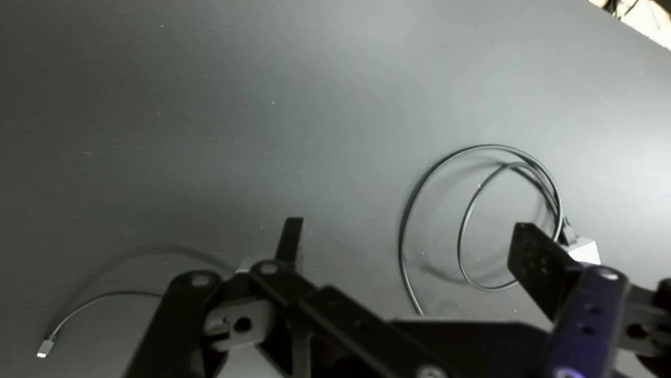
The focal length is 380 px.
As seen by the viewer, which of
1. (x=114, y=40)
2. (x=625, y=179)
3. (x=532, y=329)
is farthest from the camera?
(x=625, y=179)

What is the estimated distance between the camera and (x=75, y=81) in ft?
1.240

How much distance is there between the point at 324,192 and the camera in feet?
1.360

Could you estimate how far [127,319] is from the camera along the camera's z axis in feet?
1.418

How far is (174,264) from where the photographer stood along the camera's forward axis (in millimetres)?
422

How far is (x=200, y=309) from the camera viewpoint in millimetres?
95

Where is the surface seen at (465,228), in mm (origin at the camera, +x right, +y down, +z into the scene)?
(143, 42, 431)

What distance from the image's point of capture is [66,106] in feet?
1.254

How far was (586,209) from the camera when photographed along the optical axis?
1.430 ft

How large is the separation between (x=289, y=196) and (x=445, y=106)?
191mm

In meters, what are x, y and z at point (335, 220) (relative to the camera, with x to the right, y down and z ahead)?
(-0.003, 0.033, 0.422)

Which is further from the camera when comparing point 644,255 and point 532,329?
point 644,255

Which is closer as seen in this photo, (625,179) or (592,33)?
(592,33)

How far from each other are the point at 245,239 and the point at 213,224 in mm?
38

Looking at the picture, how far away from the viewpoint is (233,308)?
11.0 centimetres

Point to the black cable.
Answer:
[47, 346]

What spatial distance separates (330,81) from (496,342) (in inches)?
13.30

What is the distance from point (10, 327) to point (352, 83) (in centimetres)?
45.9
